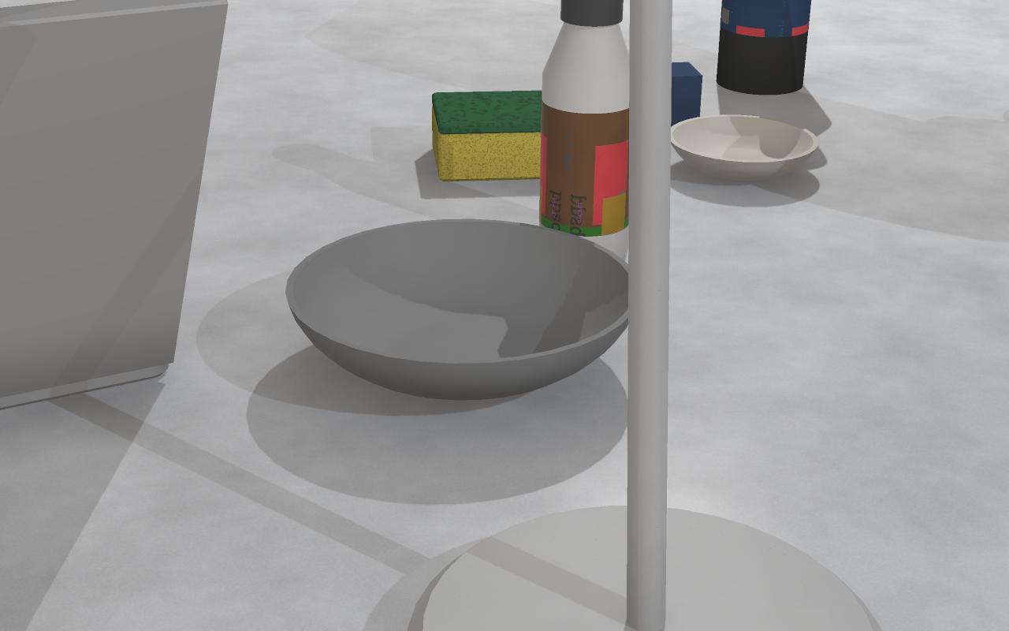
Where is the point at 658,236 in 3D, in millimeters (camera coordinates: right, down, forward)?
(44, -23, 432)

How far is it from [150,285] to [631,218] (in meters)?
0.23

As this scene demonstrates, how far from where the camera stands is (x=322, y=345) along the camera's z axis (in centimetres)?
60.7

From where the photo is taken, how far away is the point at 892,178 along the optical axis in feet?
2.89

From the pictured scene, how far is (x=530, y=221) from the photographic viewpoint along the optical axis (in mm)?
814

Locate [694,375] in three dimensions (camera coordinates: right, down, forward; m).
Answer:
(0.082, 0.026, 0.653)

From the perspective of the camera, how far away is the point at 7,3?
1.24 m

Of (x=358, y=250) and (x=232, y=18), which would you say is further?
(x=232, y=18)

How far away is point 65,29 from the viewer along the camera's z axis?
1.510 feet

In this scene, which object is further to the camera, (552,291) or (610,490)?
(552,291)

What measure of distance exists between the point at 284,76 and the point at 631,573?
2.219ft

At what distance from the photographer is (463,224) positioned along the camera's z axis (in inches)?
28.06

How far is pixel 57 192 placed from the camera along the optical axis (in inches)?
20.53

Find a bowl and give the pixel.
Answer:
(461, 306)

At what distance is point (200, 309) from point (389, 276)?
0.09 meters

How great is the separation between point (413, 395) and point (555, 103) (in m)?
0.19

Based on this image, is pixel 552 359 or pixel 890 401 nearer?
pixel 552 359

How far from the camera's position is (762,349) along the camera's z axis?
676 mm
